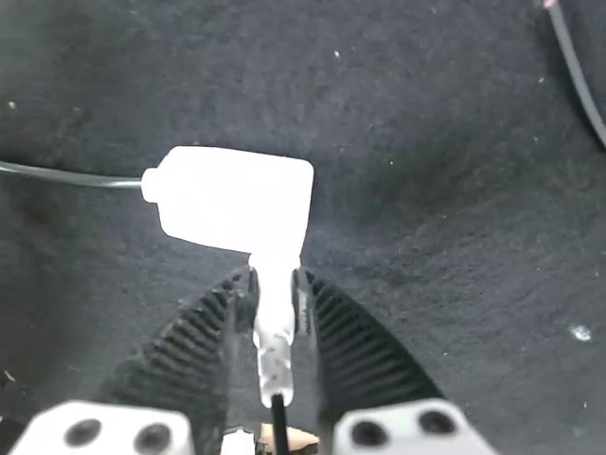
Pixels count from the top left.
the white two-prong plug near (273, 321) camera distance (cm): 12
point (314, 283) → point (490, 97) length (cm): 8
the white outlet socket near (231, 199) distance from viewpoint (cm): 14
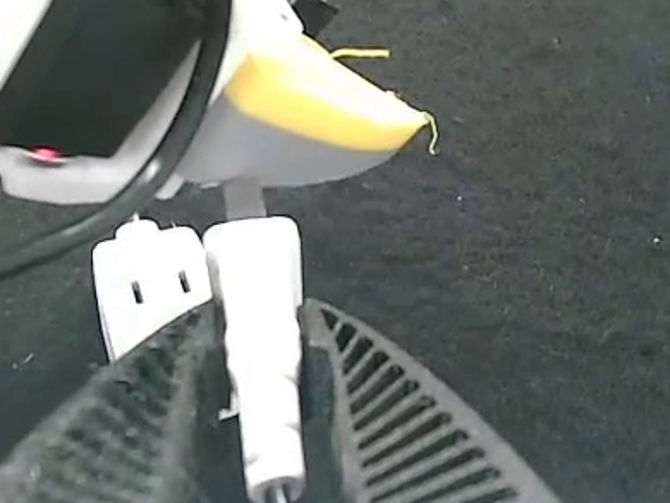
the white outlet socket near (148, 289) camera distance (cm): 19
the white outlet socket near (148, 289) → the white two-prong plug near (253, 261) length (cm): 7
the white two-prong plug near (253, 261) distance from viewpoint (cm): 13
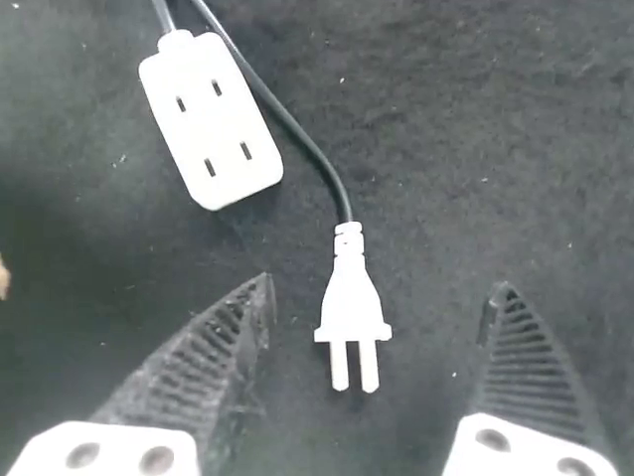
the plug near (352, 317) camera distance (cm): 14
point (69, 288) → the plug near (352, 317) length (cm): 10
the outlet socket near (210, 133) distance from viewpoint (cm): 15
